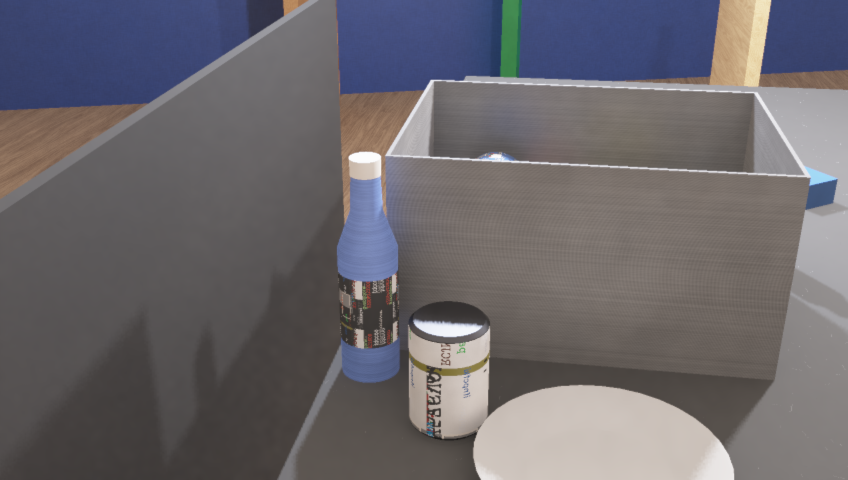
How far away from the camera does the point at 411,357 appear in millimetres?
840

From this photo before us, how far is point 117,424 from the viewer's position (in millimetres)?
1149

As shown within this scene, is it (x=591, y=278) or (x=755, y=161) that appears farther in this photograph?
(x=755, y=161)

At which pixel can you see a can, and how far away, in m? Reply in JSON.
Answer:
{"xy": [448, 369], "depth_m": 0.818}

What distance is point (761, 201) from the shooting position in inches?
34.33

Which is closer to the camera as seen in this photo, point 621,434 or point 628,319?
point 621,434

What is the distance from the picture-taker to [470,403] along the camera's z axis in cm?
83.9

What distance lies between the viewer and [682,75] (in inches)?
188.40

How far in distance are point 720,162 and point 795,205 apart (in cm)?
30.3

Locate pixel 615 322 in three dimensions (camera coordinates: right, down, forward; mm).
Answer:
(196, 84, 947)

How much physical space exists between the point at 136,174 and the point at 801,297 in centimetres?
82.6

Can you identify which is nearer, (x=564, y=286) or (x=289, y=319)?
(x=564, y=286)

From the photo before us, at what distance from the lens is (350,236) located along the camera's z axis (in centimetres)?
89.0

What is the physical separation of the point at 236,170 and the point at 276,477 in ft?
2.219

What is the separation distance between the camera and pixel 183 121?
4.235 feet

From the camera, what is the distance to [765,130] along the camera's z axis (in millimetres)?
1046

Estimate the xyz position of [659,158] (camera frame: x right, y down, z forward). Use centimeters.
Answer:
(29.8, -10.3, 117.4)

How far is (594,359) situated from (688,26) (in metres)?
4.072
